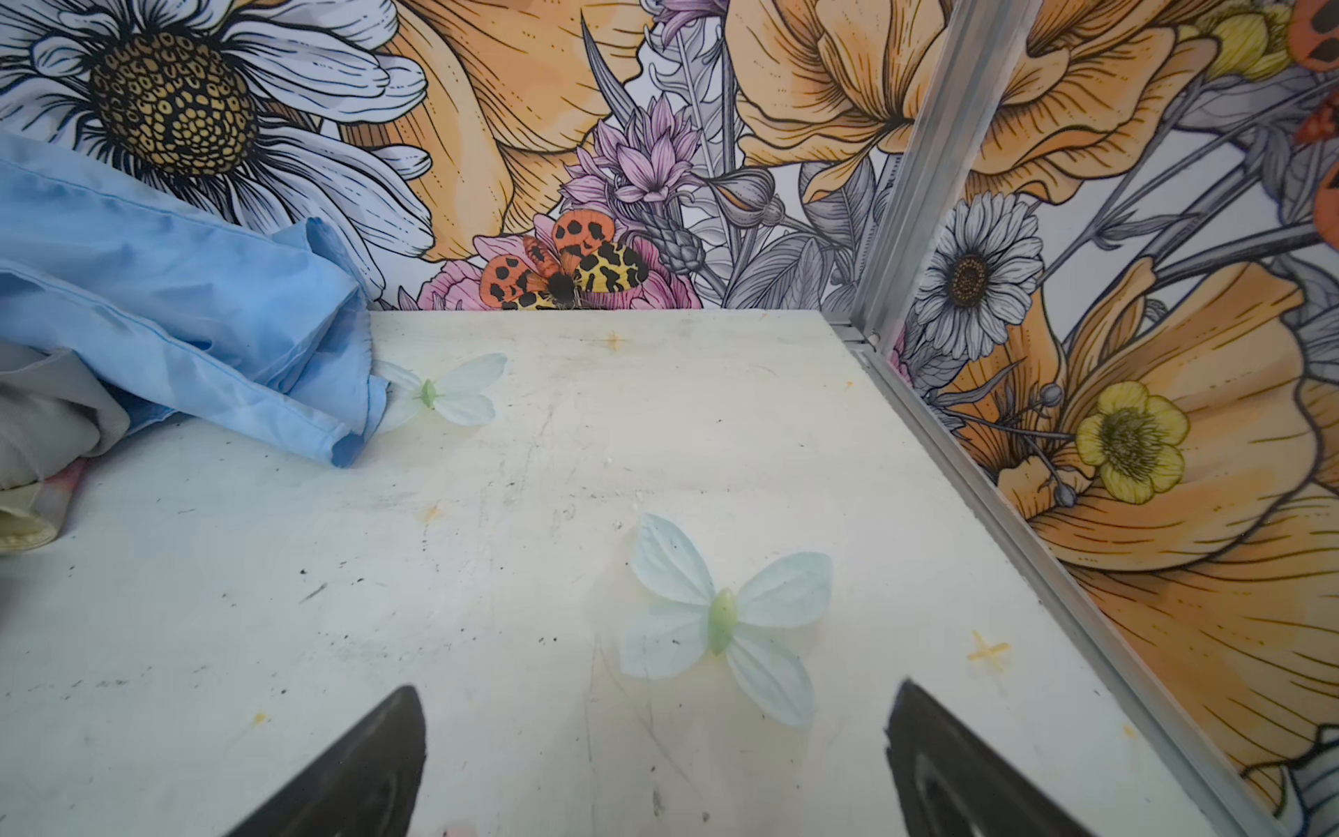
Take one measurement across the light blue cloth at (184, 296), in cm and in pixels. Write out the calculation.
Real span ≈ 13.4 cm
Edge pixels: (149, 421), (208, 214)
Span in the image = √((208 − 149)² + (421 − 214)²) = 215 px
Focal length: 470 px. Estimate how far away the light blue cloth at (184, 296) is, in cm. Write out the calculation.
Distance from the camera = focal length × real span / span in the image = 470 × 13.4 / 215 = 29.3 cm
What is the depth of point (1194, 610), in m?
0.25
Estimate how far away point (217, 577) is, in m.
0.22
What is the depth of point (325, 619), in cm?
20.7
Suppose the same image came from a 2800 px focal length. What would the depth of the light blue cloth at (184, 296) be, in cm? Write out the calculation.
Distance from the camera = focal length × real span / span in the image = 2800 × 13.4 / 215 = 174.5 cm
